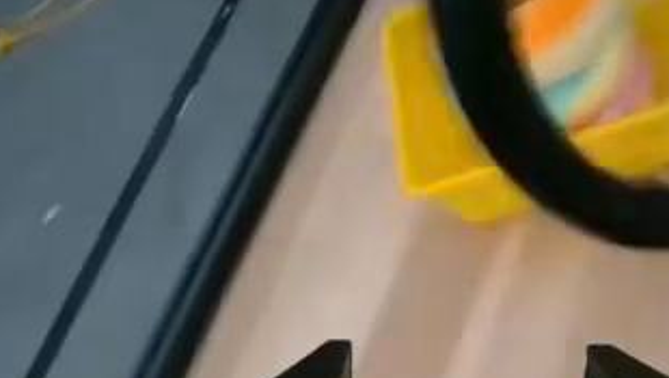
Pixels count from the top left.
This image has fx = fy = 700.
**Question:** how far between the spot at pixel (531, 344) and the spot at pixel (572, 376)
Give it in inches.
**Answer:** About 0.9 in apart.

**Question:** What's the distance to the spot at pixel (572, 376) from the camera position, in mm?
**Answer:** Roughly 280 mm from the viewpoint.

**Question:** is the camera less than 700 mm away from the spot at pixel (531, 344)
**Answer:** yes

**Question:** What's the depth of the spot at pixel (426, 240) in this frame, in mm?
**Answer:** The depth is 352 mm.

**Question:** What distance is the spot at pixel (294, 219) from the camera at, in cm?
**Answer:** 40.2 cm, roughly.

